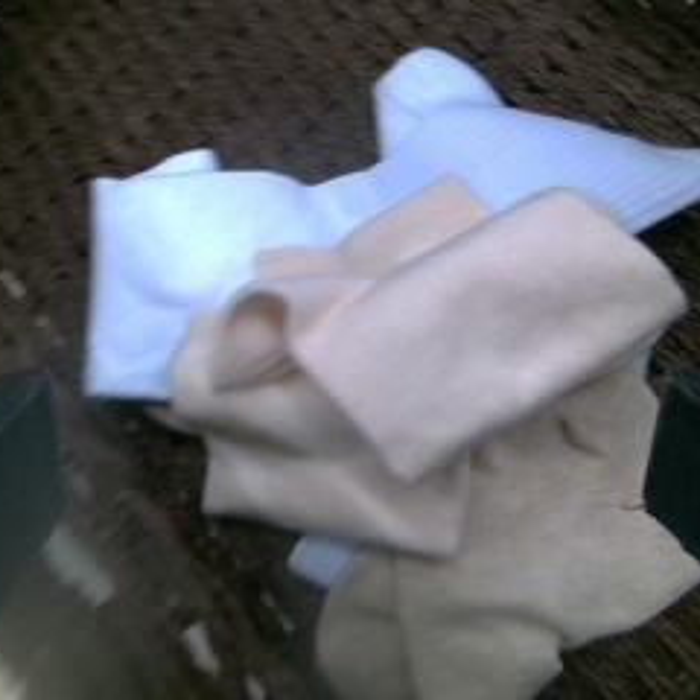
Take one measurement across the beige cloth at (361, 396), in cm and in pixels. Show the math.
Physical size ≈ 12.4 cm
Edges: (250, 515), (556, 190)
Size in pixels = √((556 − 250)² + (515 − 190)²) = 446 px
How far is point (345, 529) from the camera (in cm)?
17.7
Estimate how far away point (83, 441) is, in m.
0.179
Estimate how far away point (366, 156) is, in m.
0.230
